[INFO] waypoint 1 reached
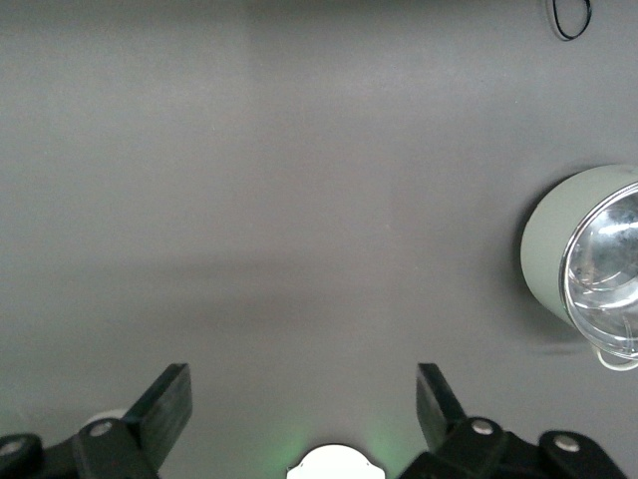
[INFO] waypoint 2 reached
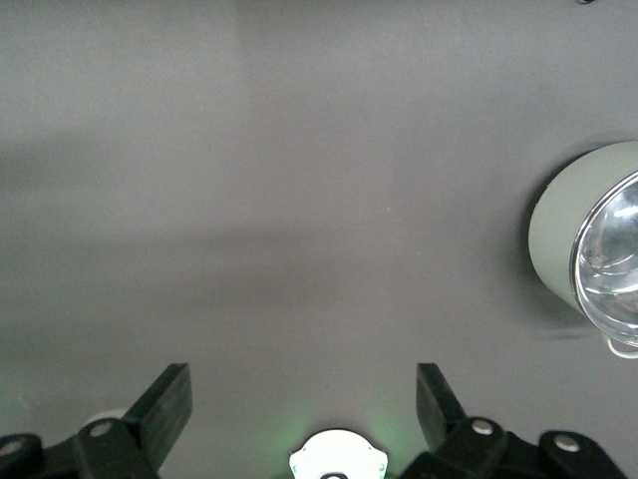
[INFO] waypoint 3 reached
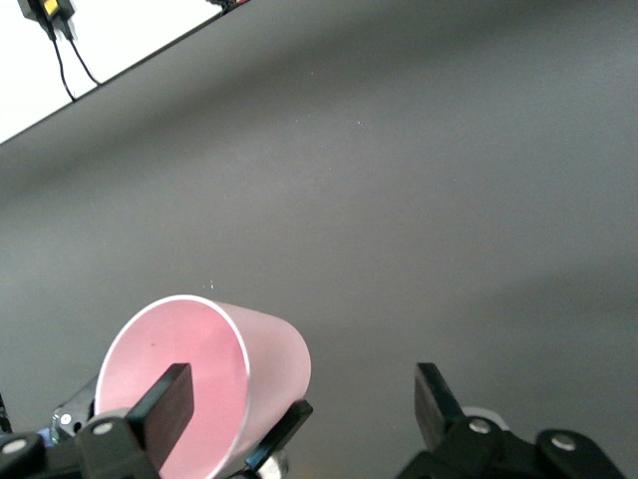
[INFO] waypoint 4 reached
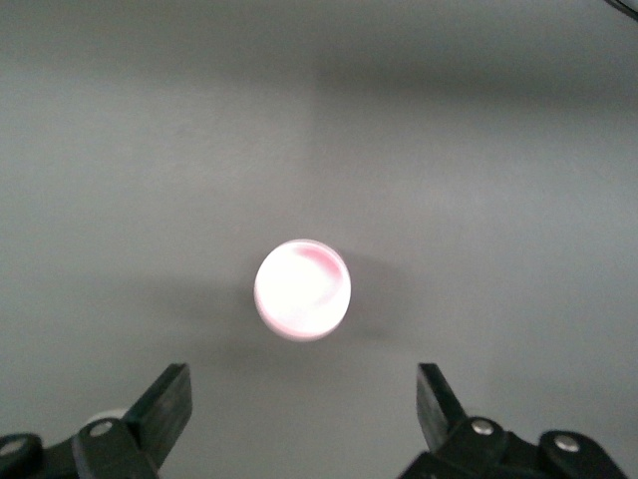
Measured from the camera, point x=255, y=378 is forty centimetres away.
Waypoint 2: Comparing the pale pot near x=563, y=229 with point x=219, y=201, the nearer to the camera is the pale pot near x=563, y=229.
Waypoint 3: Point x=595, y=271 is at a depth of fifty centimetres.
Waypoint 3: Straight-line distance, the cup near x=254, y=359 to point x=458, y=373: forty-eight centimetres.
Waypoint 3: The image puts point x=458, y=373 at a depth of fifty-seven centimetres.
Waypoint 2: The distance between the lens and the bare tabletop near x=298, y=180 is fifty-seven centimetres.
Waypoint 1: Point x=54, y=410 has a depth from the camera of seventy-two centimetres.
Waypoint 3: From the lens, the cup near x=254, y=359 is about nineteen centimetres away.
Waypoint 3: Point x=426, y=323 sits fifty-eight centimetres from the camera.
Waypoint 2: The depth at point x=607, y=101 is fifty-three centimetres.
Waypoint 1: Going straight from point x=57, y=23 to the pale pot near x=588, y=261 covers eighty-six centimetres.
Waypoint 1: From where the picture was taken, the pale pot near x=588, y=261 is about fifty-eight centimetres away.
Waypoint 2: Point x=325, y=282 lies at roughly sixty-two centimetres from the camera.
